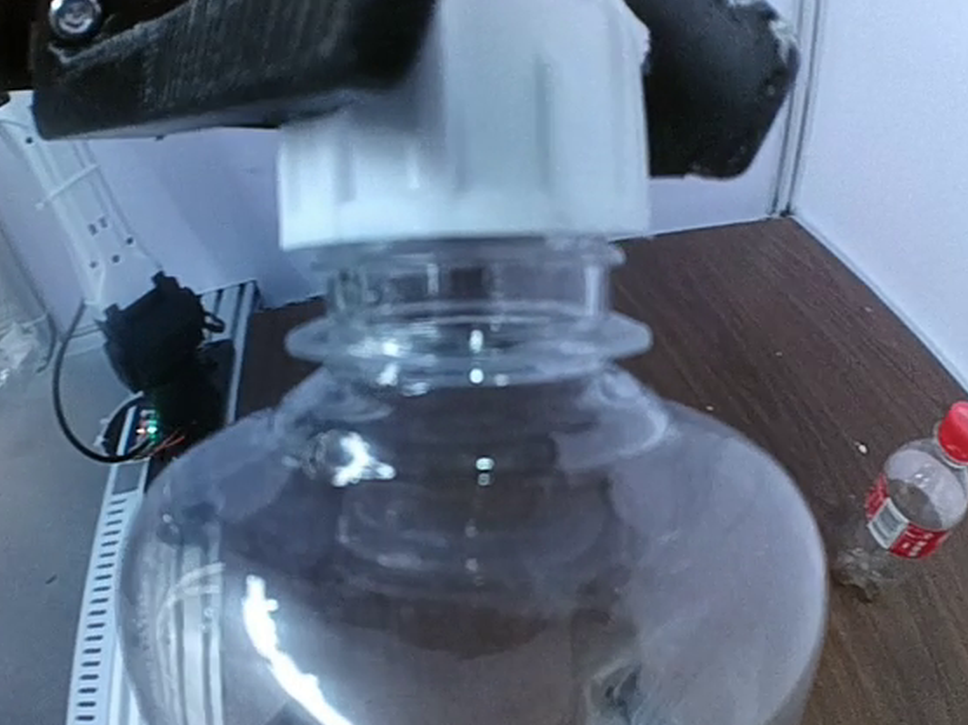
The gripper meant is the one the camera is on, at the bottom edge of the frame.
[INFO] gripper approach offset of the label near (906, 539): 0.151 m
[INFO] fingertips to the red cap: 0.299 m
[INFO] the label near (906, 539) horizontal side vs hand: Right
[INFO] the small bottle near (918, 501) lateral position vs fingertips: Right 0.260 m
